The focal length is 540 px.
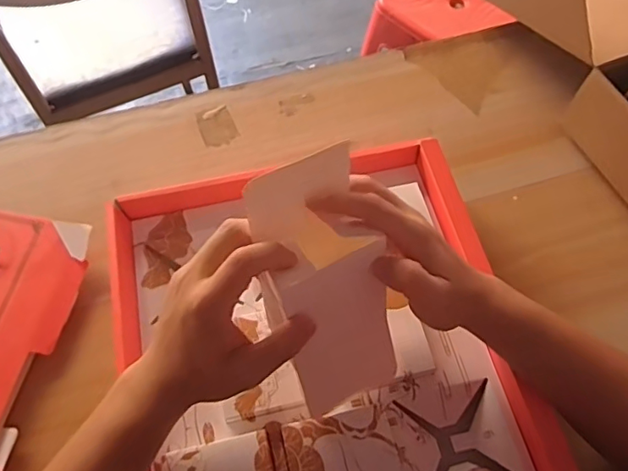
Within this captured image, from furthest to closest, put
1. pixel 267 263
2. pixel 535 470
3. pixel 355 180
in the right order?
1. pixel 535 470
2. pixel 355 180
3. pixel 267 263

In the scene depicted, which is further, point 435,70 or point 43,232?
point 435,70

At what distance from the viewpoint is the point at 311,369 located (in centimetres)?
39.1

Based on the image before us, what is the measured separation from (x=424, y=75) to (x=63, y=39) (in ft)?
2.92

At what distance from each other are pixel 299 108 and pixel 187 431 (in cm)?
39.2

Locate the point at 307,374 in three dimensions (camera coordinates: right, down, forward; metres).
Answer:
(-0.005, 0.102, 0.395)

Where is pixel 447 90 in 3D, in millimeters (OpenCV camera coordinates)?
(167, -182, 675)

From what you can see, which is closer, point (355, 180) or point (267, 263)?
point (267, 263)

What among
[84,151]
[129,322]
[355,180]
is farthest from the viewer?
[84,151]

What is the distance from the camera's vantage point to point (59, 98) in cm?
110.0

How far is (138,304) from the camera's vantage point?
0.50 metres

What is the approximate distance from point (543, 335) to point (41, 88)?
3.501ft

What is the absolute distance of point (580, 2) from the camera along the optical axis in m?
0.54

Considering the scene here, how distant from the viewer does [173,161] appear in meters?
0.63

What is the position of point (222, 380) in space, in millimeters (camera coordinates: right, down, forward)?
(-63, 99, 367)

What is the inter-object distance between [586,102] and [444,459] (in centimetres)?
40.5

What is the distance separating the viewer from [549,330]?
42.0cm

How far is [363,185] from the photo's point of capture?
0.39 m

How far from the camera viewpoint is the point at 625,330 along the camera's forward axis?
554 millimetres

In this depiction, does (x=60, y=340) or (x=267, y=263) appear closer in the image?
(x=267, y=263)

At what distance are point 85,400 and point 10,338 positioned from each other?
0.10 m

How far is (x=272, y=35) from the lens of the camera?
70.38 inches

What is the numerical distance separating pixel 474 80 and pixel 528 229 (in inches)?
8.23
